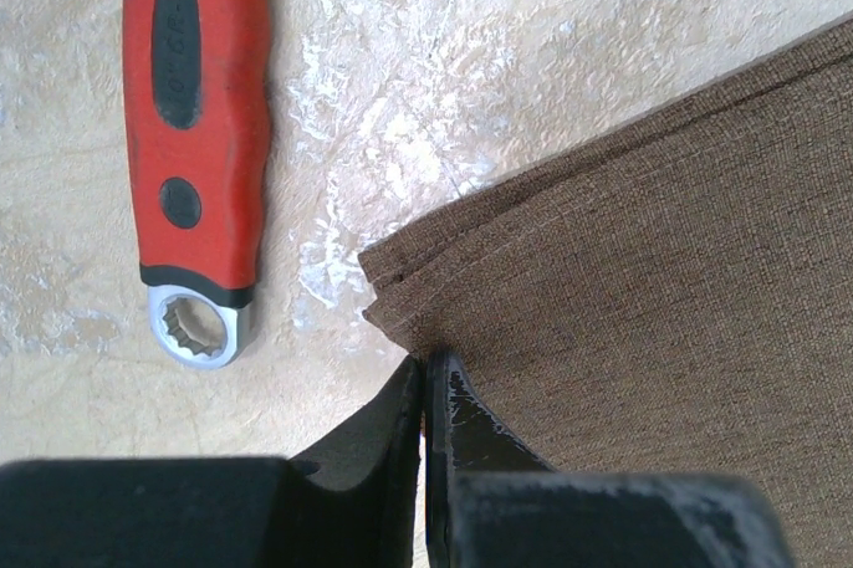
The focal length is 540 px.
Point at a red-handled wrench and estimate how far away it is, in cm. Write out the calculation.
Location: (194, 134)
Endpoints: (129, 170), (265, 170)
Apparent size = 265 - 129 = 136 px
Actual size ≈ 3.5 cm
Depth = focal length · actual size / apparent size = 540 · 3.5 / 136 = 13.9 cm
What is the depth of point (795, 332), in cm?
13.9
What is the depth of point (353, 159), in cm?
14.4
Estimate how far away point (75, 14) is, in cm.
14.0
